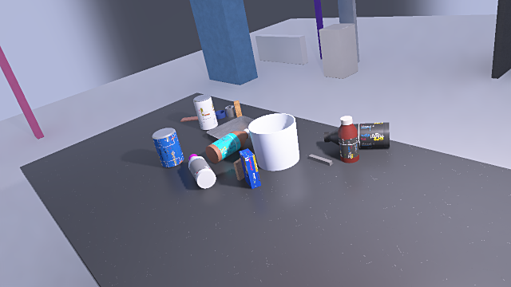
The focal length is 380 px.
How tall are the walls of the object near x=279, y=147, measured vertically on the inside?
115 millimeters
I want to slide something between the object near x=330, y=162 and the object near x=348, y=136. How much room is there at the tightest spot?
28 millimeters
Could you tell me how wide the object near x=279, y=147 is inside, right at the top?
128 millimeters
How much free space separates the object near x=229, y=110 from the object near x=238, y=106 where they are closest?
11 millimeters
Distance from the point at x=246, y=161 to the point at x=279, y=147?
114 millimeters
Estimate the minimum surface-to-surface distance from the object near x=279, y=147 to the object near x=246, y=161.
42 millimeters
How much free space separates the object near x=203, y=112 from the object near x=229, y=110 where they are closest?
62 millimeters
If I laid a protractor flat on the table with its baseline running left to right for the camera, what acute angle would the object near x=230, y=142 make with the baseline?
47 degrees
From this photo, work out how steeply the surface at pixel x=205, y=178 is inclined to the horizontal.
90 degrees
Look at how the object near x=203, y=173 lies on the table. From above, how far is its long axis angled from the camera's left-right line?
67 degrees
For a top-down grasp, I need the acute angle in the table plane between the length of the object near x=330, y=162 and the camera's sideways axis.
49 degrees
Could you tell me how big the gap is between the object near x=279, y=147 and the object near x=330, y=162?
29 millimeters
